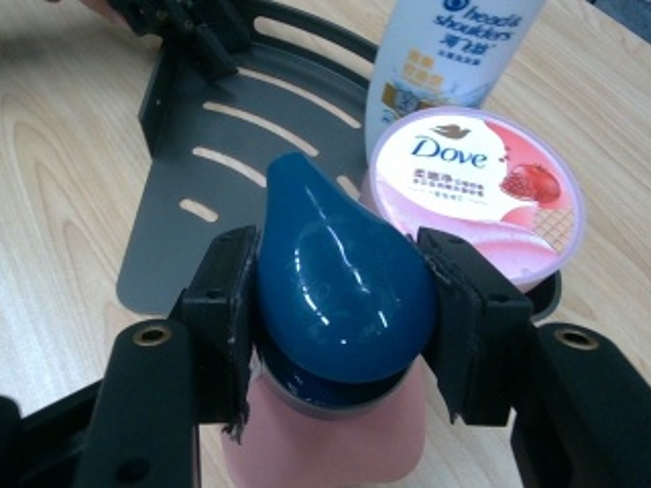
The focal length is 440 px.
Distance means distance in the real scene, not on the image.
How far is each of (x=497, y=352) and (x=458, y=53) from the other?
0.528 feet

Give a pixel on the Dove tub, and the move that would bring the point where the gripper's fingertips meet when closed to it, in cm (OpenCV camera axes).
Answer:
(477, 188), offset (6.6, -3.3, 8.7)

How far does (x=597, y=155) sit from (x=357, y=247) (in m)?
0.300

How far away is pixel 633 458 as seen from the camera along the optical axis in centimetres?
5.0

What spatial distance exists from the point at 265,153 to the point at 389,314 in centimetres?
21.5

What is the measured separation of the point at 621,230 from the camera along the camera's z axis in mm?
294

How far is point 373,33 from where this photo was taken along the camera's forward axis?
359mm

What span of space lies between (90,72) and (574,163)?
344 mm

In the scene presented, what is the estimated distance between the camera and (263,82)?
31.3 centimetres

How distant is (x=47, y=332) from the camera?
0.696 feet

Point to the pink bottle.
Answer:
[324,428]

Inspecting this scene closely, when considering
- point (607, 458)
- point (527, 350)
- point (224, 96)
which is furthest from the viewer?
point (224, 96)

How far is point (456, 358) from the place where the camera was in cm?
8.5

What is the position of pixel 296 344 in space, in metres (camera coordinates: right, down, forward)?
(-0.006, 0.020, 0.086)

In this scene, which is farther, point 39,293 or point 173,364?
point 39,293

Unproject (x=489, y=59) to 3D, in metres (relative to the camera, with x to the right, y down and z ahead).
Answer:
(0.071, -0.081, 0.199)

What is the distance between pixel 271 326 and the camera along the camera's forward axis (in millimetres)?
90

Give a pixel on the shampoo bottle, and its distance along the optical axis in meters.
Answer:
(454, 49), 0.198 meters

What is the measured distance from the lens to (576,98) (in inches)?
13.79

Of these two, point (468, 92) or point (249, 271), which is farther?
point (468, 92)
